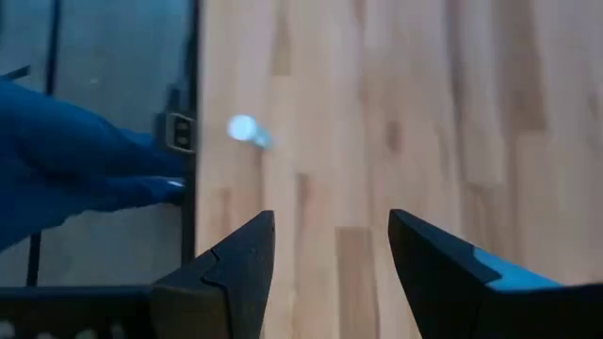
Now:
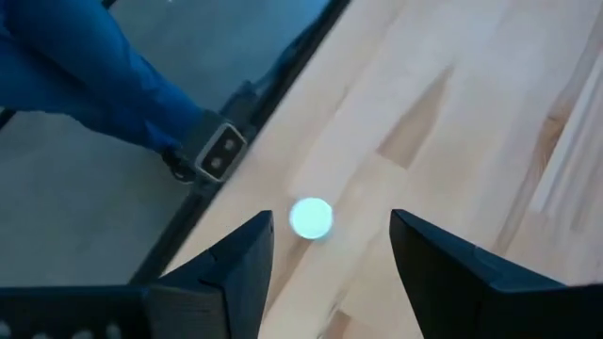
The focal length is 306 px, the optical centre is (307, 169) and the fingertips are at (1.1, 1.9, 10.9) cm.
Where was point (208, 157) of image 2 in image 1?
[175, 138]
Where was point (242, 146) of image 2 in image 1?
[192, 124]
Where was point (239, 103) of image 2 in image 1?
[173, 98]
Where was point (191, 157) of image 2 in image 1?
[164, 143]
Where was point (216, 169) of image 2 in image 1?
[184, 144]
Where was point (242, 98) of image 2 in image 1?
[173, 95]
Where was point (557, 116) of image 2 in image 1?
out of view
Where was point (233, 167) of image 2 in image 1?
[194, 139]
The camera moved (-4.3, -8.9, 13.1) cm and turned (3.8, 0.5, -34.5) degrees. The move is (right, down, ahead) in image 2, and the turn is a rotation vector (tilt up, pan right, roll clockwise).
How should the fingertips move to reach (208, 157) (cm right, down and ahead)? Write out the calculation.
Same point in image 1: (175, 138)
Lens distortion: small
With the camera's turn undone = (175, 138) rotated by (-3.8, -0.5, 34.5) degrees = (208, 88)
Parallax in y = 88 - 157 = -69 px
Pixels from centre = 88 - 169 = -81 px
Depth = (focal length × move down - pixels from centre × move ahead) / parallax = (306 × (-8.9) - (-81) × 13.1) / (-69) = (-2723.4 - (-1061.1)) / (-69) = -1662.3 / (-69) = 24.1 cm
Right of the camera = (x - centre x) × depth / focal length = (208 - 307) × 24.1 / 306 = -7.8 cm
Down from the camera = (y - centre y) × depth / focal length = (157 - 169) × 24.1 / 306 = -0.9 cm
Offset = (right, down, depth) - fingertips = (-7.8, -0.9, 24.1) - (1.1, 1.9, 10.9) = (-8.9, -2.8, 13.2) cm
Between the fingers? no
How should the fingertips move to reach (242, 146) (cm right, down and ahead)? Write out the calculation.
Same point in image 1: (192, 124)
Lens distortion: small
With the camera's turn undone = (192, 124) rotated by (-3.8, -0.5, 34.5) degrees = (230, 86)
Parallax in y = 86 - 146 = -60 px
Pixels from centre = 86 - 169 = -83 px
Depth = (focal length × move down - pixels from centre × move ahead) / parallax = (306 × (-8.9) - (-83) × 13.1) / (-60) = (-2723.4 - (-1087.3)) / (-60) = -1636.1 / (-60) = 27.3 cm
Right of the camera = (x - centre x) × depth / focal length = (242 - 307) × 27.3 / 306 = -5.8 cm
Down from the camera = (y - centre y) × depth / focal length = (146 - 169) × 27.3 / 306 = -2.1 cm
Offset = (right, down, depth) - fingertips = (-5.8, -2.1, 27.3) - (1.1, 1.9, 10.9) = (-6.9, -4.0, 16.4) cm
Between the fingers? no
